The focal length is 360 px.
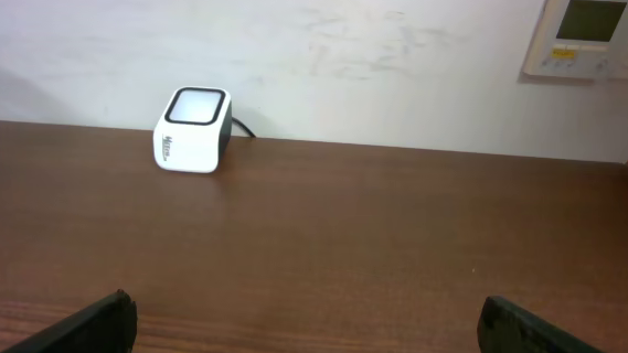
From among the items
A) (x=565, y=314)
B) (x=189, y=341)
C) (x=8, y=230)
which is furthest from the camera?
(x=8, y=230)

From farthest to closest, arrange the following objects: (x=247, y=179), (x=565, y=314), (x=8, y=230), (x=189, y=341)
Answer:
(x=247, y=179) > (x=8, y=230) > (x=565, y=314) > (x=189, y=341)

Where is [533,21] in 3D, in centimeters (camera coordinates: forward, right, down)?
(54.3, 33.0, -23.3)

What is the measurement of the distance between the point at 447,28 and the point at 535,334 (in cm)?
56.3

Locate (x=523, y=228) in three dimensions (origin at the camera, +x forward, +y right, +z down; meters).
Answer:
(0.442, 0.257, 0.064)

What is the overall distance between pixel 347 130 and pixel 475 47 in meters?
0.237

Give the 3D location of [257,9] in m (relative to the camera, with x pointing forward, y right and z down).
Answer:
(0.537, -0.085, -0.251)

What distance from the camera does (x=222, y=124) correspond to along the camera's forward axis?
19.67 inches

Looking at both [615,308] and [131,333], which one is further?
[615,308]

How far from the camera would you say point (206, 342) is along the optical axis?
0.269m

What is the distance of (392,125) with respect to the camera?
0.623 metres

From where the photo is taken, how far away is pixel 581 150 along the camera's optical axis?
643 mm

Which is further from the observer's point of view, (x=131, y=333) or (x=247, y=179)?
(x=247, y=179)

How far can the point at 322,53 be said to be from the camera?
22.31 inches

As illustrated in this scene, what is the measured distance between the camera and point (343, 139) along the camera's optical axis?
0.636 meters

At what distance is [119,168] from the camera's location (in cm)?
49.9

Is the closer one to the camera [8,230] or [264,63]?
[8,230]

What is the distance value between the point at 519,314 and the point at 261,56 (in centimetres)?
55.4

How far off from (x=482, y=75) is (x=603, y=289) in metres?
0.355

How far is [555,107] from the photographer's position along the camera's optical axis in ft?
1.988

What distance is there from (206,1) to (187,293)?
0.430 meters

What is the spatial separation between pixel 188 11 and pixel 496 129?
54.0 centimetres

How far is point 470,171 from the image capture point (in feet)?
1.886
